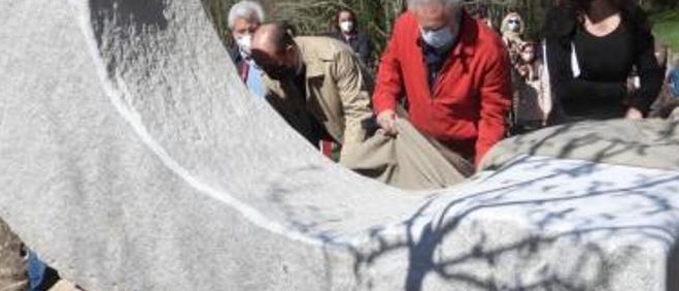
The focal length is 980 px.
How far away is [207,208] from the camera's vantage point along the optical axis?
335 cm

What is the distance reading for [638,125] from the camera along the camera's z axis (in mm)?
3400

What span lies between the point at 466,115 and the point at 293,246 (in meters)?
1.44

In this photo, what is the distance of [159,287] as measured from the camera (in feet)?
11.7

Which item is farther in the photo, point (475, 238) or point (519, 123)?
point (519, 123)

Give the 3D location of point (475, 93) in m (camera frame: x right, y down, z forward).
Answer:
(0.60, -0.23, 4.26)

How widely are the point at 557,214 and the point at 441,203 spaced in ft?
1.33

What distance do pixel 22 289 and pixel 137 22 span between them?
2027mm

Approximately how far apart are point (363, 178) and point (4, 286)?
7.49 ft

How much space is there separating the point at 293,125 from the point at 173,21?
3.97ft

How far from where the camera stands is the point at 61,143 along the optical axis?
363 cm

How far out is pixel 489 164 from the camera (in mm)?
3416

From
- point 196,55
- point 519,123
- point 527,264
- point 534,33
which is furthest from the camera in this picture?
point 534,33

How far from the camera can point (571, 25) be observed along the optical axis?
13.6 feet

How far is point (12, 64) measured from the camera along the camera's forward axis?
3685 millimetres

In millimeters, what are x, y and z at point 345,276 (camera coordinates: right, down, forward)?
(20, 402, 3020)

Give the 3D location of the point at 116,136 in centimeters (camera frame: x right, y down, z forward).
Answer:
(-79, -3, 350)

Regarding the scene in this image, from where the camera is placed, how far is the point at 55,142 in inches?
144

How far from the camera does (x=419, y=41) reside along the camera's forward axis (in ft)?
14.2

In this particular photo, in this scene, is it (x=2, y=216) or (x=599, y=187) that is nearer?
(x=599, y=187)

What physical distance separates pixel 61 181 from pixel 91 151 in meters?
0.20

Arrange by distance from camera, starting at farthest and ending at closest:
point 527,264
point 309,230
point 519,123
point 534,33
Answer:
point 534,33 → point 519,123 → point 309,230 → point 527,264

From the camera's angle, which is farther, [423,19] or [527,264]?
[423,19]
